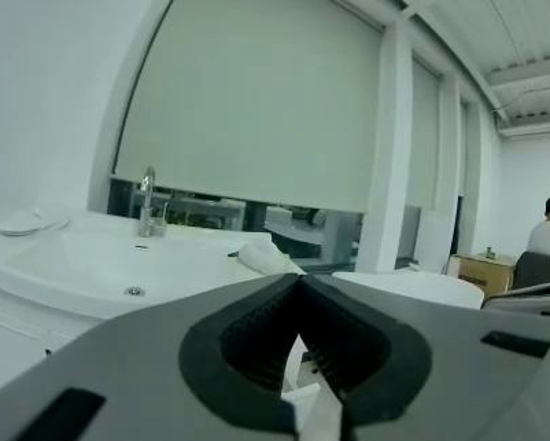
**Along the viewing direction, how far away is the spot at pixel [214, 74]?**
Maybe 77.1 centimeters.

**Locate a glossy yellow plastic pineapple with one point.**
I don't see any glossy yellow plastic pineapple in this image.

**Compute the depth of the spot at pixel [226, 103] in camera coordinates.**
Approximately 81.0 centimeters.

**Give a pixel on a pale roller blind, and its distance along the optical axis in centimetres.**
[254, 84], 81.1 centimeters

